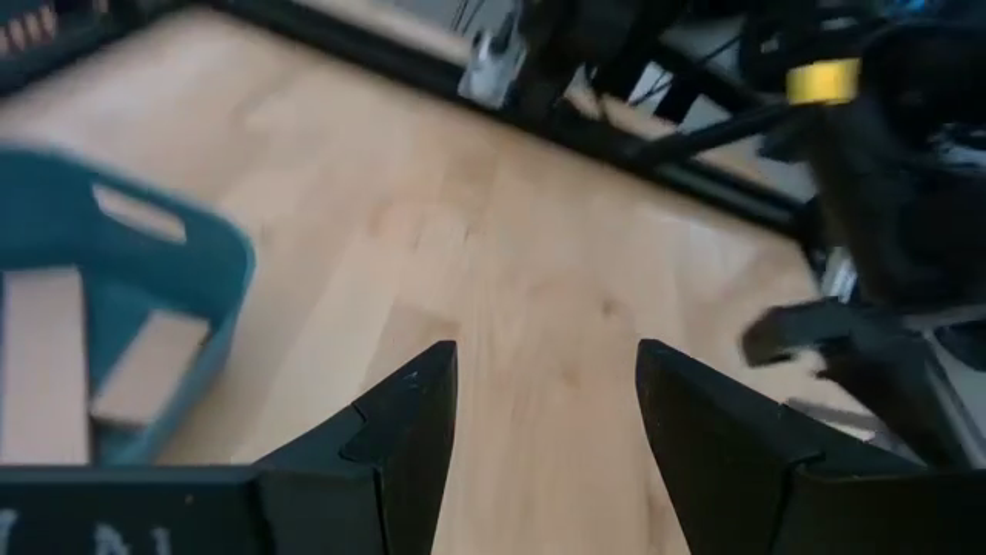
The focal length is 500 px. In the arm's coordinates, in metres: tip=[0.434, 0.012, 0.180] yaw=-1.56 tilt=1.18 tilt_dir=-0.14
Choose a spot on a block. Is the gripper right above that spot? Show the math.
Block: at (134, 393)
Spot straight below the gripper: below the image
Offset right in the image ≈ -0.136 m
Offset up in the image ≈ 0.068 m
Image right, in the arm's axes = (cos(yaw), sin(yaw)) = (cos(-1.56), sin(-1.56)) = (0.011, -1.000)
Image up, in the arm's axes = (-sin(yaw), cos(yaw)) = (1.000, 0.011)
Move = offset right × image right + offset up × image up = -0.136 × (0.011, -1.000) + 0.068 × (1.000, 0.011) = (0.067, 0.137) m
Goal = tip + move = (0.434, 0.012) + (0.067, 0.137) = (0.501, 0.149) m
Length of the move = √(0.067² + 0.137²) = 0.153 m
Lined up (within 0.02 m)? 0.153 ≥ 0.02, so no
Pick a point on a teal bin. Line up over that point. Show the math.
Teal bin: at (148, 270)
Spot straight below the gripper: below the image
Offset right in the image ≈ -0.159 m
Offset up in the image ≈ 0.135 m
Image right, in the arm's axes = (cos(yaw), sin(yaw)) = (cos(-1.56), sin(-1.56)) = (0.011, -1.000)
Image up, in the arm's axes = (-sin(yaw), cos(yaw)) = (1.000, 0.011)
Move = offset right × image right + offset up × image up = -0.159 × (0.011, -1.000) + 0.135 × (1.000, 0.011) = (0.133, 0.160) m
Goal = tip + move = (0.434, 0.012) + (0.133, 0.160) = (0.567, 0.172) m
Length of the move = √(0.133² + 0.160²) = 0.208 m
Already lined up (within 0.02 m)? 0.208 ≥ 0.02, so no
